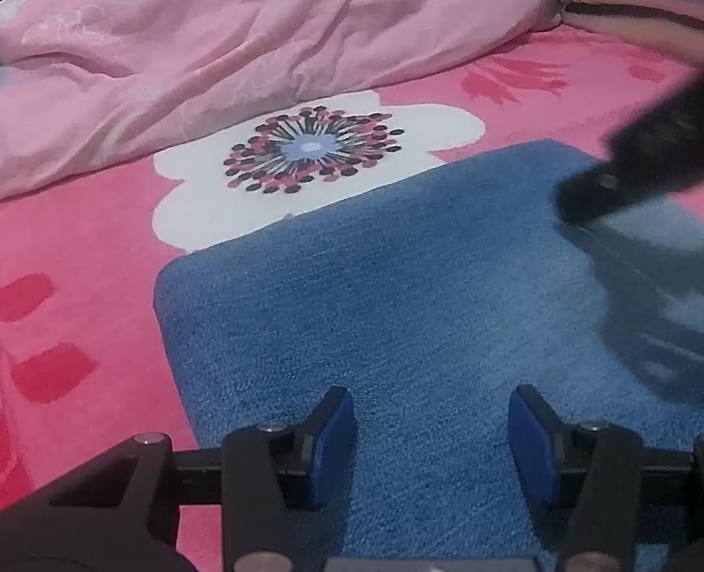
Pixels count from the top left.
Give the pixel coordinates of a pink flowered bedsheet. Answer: (13,286)
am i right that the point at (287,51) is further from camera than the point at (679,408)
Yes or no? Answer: yes
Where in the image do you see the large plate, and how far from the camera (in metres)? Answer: not in view
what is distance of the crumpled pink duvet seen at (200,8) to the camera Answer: about 0.483 metres
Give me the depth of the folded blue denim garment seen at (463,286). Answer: about 0.198 metres
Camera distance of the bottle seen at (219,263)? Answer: not in view
